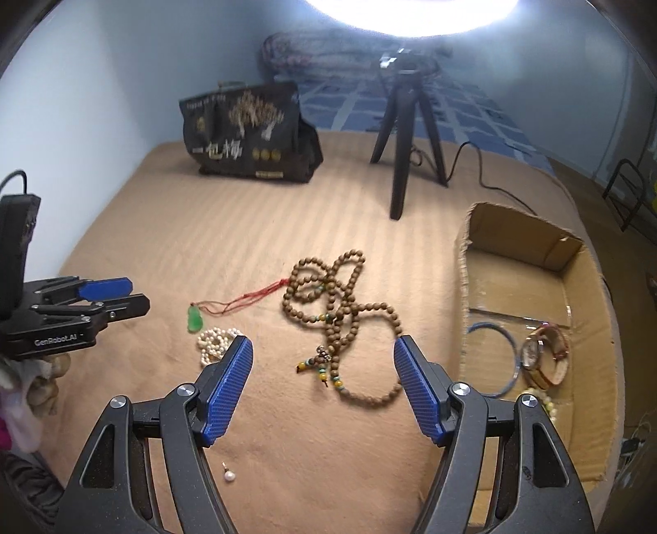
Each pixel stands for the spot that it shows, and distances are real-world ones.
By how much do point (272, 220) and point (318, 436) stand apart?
24.1 cm

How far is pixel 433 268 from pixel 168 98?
0.763m

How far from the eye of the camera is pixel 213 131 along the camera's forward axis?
0.328 meters

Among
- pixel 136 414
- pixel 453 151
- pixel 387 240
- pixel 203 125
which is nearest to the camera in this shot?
pixel 136 414

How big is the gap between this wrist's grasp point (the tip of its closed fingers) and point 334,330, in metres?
0.079

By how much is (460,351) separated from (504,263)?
0.158 metres

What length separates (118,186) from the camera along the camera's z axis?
1.423ft

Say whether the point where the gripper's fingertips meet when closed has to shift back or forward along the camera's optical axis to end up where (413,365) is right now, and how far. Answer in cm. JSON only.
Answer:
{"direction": "back", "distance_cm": 4.0}

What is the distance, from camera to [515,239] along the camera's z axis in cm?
21.2

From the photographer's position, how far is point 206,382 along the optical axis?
78 mm

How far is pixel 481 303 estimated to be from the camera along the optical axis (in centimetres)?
20.3

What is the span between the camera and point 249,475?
144mm

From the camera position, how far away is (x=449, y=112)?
21.89 inches

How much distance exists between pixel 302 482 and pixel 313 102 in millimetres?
800

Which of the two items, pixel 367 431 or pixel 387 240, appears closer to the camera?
pixel 367 431

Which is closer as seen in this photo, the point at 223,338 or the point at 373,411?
the point at 373,411

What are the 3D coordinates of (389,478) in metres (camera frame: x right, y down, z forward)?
(0.049, 0.152, 0.137)

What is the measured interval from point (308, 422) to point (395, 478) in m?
0.082

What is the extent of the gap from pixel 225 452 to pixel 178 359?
0.100m

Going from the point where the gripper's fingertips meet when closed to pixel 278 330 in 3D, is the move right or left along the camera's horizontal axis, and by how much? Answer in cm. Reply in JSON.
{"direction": "left", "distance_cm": 4.1}

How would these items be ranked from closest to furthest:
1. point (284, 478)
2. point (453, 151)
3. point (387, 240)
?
point (284, 478) < point (387, 240) < point (453, 151)

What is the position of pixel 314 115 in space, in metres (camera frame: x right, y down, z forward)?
(-0.022, -0.383, 0.531)

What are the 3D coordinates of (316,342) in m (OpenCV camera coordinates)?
(-0.006, 0.059, 0.208)

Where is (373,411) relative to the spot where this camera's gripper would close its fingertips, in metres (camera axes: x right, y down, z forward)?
(0.037, 0.069, 0.040)

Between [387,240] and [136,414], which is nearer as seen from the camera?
[136,414]

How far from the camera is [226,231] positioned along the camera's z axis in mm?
301

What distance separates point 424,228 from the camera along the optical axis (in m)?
0.276
